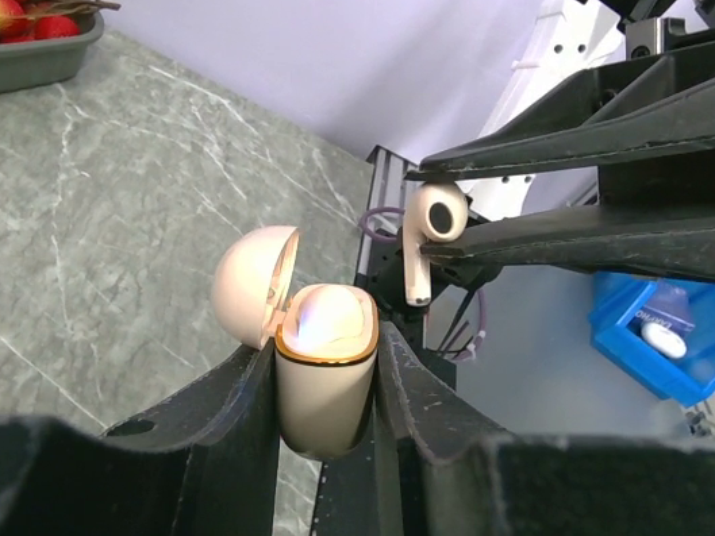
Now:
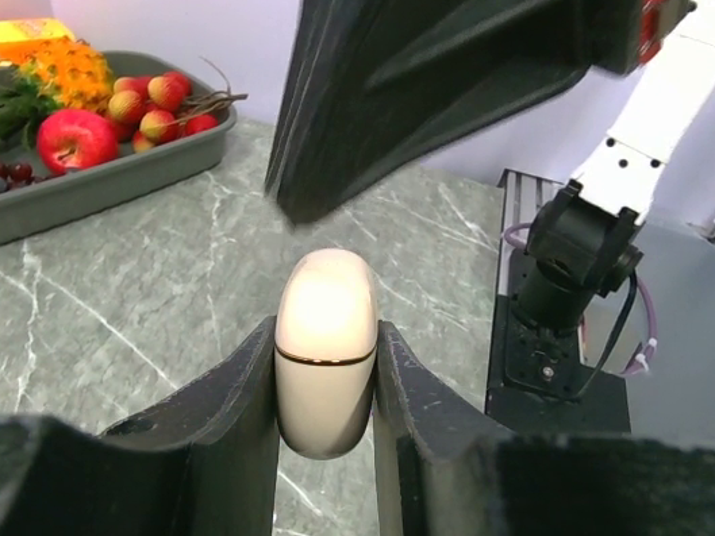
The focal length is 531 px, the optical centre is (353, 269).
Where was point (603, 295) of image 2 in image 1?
[452, 288]
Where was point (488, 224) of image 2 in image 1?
[356, 200]
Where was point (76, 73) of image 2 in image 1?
out of view
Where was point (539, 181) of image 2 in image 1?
[406, 163]
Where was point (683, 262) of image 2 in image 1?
hidden
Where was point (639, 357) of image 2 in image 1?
[470, 346]
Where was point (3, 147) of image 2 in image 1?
out of view
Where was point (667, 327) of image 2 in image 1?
[493, 320]
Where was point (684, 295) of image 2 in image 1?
[510, 292]
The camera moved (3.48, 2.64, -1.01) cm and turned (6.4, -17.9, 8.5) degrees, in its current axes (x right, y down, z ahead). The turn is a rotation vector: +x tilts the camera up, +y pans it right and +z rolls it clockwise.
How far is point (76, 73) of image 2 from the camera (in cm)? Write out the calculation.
Same point in image 1: out of view, so can't triangulate
Depth by eye ≈ 59.8 cm
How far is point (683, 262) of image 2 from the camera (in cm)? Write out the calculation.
Same point in image 1: hidden, so can't triangulate
Depth by eye ≈ 65.1 cm
